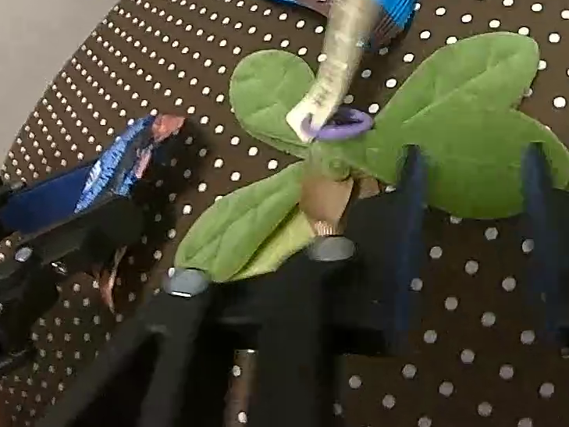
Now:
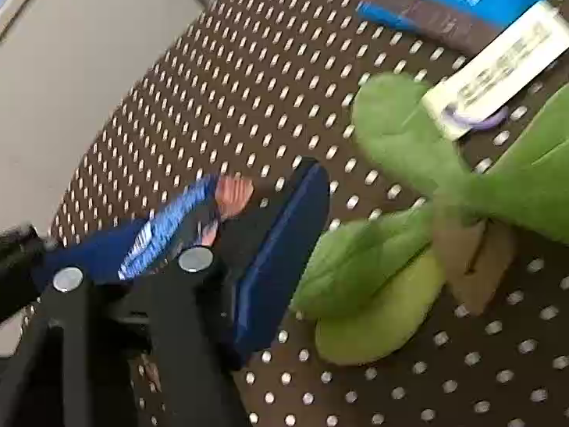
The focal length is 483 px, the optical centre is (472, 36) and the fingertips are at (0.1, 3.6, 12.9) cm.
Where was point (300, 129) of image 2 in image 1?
[193, 110]
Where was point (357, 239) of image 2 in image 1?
[238, 205]
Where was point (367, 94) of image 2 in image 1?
[241, 72]
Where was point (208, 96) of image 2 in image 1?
[116, 83]
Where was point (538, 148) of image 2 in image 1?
[408, 110]
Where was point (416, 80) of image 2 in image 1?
[296, 55]
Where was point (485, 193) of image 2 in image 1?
[353, 153]
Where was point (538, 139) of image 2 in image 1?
[408, 101]
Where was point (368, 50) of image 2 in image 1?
[258, 28]
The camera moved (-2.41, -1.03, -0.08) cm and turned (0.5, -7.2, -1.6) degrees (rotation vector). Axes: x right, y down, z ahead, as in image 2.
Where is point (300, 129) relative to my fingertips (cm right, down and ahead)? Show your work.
In image 1: (193, 110)
Lens distortion: too large to triangulate
Depth ≈ 20.2 cm
Right of the camera ≈ -7.6 cm
Down from the camera ≈ 4.1 cm
From the fingertips = (right, down, depth) − fingertips = (-7.6, 4.1, 20.2) − (0.1, 3.6, 12.9) = (-7.7, 0.5, 7.3) cm
Would closing now pinch that exact spot? no
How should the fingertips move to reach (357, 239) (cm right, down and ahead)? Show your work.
In image 1: (238, 205)
Lens distortion: too large to triangulate
Depth ≈ 13.7 cm
Right of the camera ≈ -3.6 cm
Down from the camera ≈ 6.3 cm
From the fingertips = (right, down, depth) − fingertips = (-3.6, 6.3, 13.7) − (0.1, 3.6, 12.9) = (-3.7, 2.7, 0.8) cm
Would closing now pinch that exact spot? no
